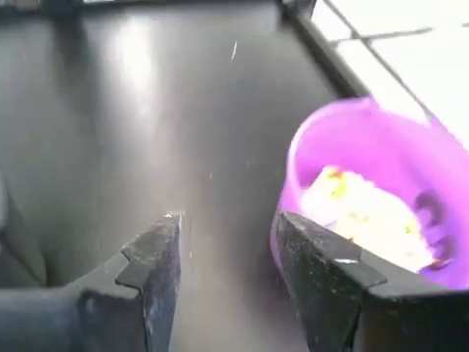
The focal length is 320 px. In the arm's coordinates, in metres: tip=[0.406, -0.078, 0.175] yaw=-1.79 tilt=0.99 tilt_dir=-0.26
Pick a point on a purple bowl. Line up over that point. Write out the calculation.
Purple bowl: at (355, 137)
Where the gripper would land: (196, 328)
Gap right in the picture: about 0.131 m
Gap up in the picture: about 0.136 m
Picture right, in the arm's axes = (cos(yaw), sin(yaw)) = (cos(-1.79), sin(-1.79)) = (-0.217, -0.976)
Picture up, in the arm's axes = (-sin(yaw), cos(yaw)) = (0.976, -0.217)
Move = gap right * picture right + gap up * picture up = 0.131 * (-0.217, -0.976) + 0.136 * (0.976, -0.217) = (0.104, -0.157) m
Goal = tip + move = (0.406, -0.078) + (0.104, -0.157) = (0.510, -0.235) m
Length of the move = sqrt(0.104^2 + (-0.157)^2) = 0.188 m
Lined up to begin with (within 0.02 m)? 0.188 >= 0.02, so no
